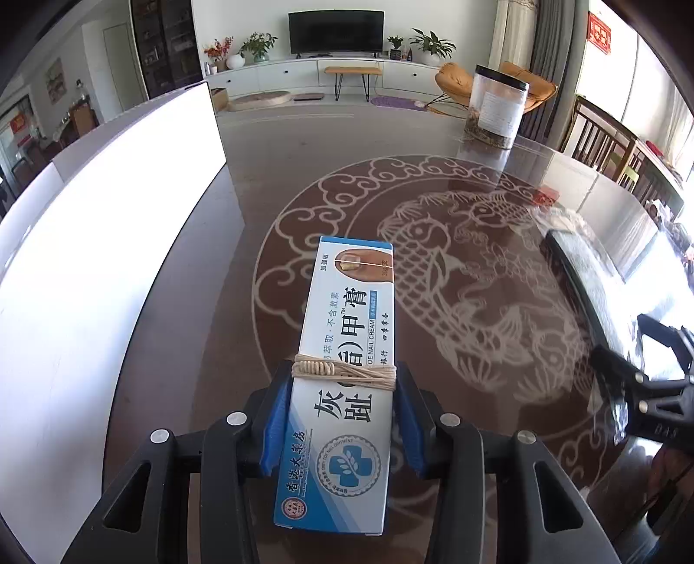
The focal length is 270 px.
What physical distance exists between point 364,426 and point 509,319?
12.2cm

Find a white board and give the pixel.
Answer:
(109,217)

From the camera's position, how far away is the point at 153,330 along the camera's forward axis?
0.482 feet

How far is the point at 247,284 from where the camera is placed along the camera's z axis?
0.166m

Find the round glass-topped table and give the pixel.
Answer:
(477, 304)

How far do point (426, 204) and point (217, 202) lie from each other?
18.8cm

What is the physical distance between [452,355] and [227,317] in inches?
5.22

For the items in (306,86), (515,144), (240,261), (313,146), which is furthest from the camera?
(306,86)

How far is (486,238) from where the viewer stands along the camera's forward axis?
19.3 centimetres

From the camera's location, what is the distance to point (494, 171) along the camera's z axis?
26.3 cm

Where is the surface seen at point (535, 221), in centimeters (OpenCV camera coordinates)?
(20.0, -8.5, 21.1)

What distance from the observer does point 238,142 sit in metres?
0.299

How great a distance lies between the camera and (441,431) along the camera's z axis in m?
0.069

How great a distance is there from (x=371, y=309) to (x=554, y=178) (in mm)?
404

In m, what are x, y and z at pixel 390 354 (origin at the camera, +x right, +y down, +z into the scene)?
(0.022, 0.021, 0.112)

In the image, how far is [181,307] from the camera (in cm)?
15.7

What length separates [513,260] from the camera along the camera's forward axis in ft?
0.590

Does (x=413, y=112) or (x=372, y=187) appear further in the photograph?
(x=413, y=112)

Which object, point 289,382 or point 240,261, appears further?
point 240,261
